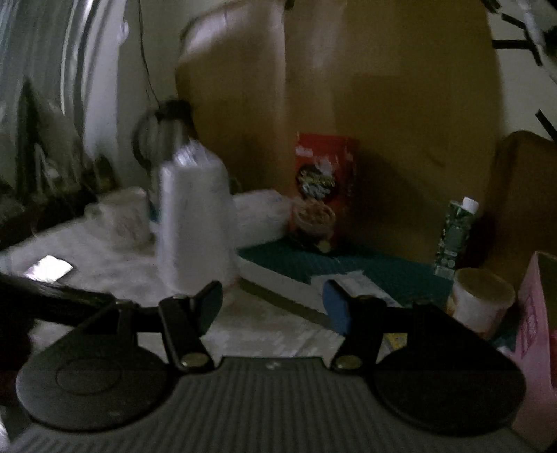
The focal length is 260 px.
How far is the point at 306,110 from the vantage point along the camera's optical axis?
43.4cm

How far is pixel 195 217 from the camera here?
0.754ft

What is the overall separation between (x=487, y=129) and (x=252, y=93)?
44.0 centimetres

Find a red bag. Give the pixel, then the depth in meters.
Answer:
[320,181], 0.360 meters

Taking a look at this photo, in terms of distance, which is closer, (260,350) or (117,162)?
(260,350)

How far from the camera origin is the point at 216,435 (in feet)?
0.114

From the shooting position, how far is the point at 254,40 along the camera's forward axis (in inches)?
18.00

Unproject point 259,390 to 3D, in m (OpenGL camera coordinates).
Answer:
(-0.005, -0.036, -0.048)

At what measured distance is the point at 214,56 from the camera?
0.514 metres

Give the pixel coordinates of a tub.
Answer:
(482,300)

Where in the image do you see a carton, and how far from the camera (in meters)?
(456, 233), 0.299 meters

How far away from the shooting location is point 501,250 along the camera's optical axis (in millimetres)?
296

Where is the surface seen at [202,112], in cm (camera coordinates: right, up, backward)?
(-18.5, 26.3, -54.6)

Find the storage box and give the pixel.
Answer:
(538,314)

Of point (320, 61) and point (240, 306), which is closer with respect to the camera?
point (240, 306)

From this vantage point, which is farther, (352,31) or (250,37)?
(250,37)

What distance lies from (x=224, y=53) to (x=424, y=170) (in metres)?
0.495

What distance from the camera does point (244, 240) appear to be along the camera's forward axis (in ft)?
1.211

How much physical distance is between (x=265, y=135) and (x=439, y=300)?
40.8cm

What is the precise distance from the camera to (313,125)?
0.432 metres

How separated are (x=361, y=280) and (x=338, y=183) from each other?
0.151 m
